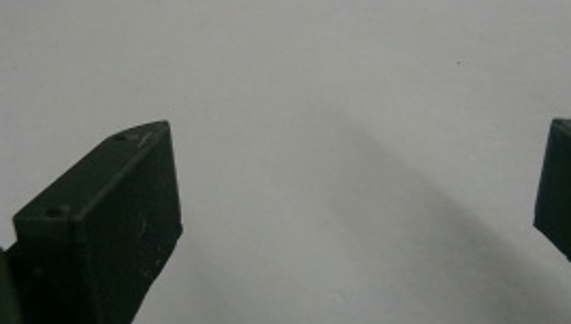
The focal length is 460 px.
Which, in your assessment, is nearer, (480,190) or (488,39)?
(480,190)

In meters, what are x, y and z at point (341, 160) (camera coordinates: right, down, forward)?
(0.019, 0.000, 0.155)

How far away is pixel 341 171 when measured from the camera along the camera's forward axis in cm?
15.4

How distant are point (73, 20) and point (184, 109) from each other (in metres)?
0.095

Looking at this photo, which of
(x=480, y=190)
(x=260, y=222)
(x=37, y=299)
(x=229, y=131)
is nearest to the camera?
(x=37, y=299)

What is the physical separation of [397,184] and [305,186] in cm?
3.1

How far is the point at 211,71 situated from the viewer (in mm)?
192

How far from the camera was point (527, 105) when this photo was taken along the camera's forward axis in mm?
142

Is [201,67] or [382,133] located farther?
[201,67]

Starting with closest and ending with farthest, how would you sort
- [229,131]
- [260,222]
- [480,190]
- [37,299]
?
[37,299]
[480,190]
[260,222]
[229,131]

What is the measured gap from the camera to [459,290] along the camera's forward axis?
0.414 ft

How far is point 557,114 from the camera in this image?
13.7 centimetres

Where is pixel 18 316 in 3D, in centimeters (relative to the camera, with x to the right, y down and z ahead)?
(-3.3, 1.9, 6.0)

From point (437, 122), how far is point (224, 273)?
3.36 inches

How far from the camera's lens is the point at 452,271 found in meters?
0.129

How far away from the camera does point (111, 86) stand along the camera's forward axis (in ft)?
0.680

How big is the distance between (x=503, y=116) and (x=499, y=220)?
35 millimetres

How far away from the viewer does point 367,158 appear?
0.500 feet

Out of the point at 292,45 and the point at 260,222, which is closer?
the point at 260,222

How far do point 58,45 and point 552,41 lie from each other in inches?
8.52

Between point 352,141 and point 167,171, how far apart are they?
0.076 meters

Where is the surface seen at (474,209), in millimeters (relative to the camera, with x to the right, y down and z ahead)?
(56, 14, 134)

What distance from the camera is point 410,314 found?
0.420 ft
